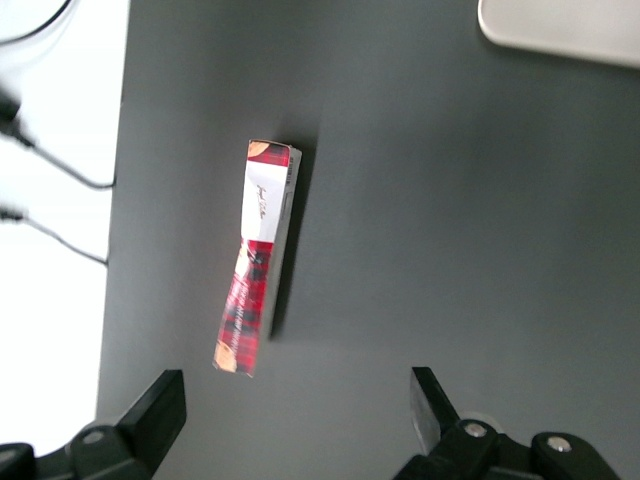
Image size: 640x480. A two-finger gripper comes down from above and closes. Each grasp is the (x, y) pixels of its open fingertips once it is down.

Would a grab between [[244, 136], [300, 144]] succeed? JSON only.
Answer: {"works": false, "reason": "off_balance"}

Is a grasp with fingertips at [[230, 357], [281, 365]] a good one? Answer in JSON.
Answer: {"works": false, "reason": "finger_hits_object"}

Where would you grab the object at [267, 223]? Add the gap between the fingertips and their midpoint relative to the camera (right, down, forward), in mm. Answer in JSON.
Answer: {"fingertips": [[235, 251], [285, 262]], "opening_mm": 53, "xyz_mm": [-64, 12, 395]}

